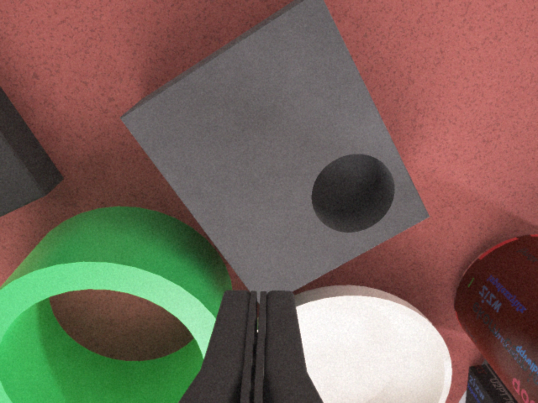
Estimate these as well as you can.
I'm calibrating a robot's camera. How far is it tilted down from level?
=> 67 deg
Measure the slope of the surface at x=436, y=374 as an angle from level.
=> 79 deg
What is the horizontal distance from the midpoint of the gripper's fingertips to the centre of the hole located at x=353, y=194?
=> 1.6 in
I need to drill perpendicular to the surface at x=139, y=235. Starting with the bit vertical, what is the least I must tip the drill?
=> 90 deg
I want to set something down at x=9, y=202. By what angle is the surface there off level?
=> 0 deg
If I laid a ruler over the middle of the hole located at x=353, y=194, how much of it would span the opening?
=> 1.2 in
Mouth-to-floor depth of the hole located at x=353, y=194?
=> 0.8 in
